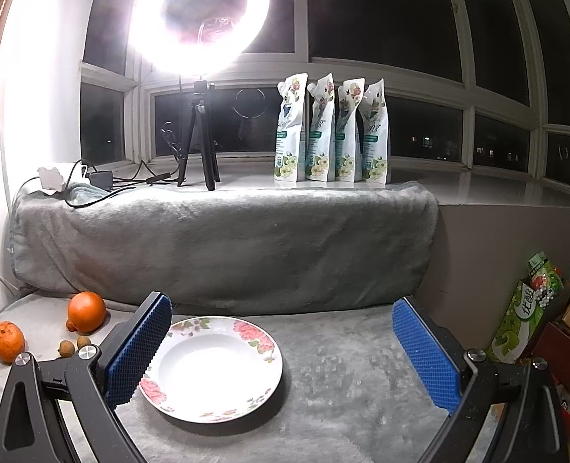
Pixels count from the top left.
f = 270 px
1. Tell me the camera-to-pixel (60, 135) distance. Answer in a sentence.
Pixel (60, 135) appears at a camera distance of 0.499 meters.
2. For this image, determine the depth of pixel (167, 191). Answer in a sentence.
In this image, the depth of pixel (167, 191) is roughly 0.384 meters.
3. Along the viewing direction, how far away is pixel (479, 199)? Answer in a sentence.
The z-distance from the camera to pixel (479, 199) is 0.435 meters.
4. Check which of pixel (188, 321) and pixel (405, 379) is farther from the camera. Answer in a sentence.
Between pixel (188, 321) and pixel (405, 379), the object deeper in the scene is pixel (188, 321).
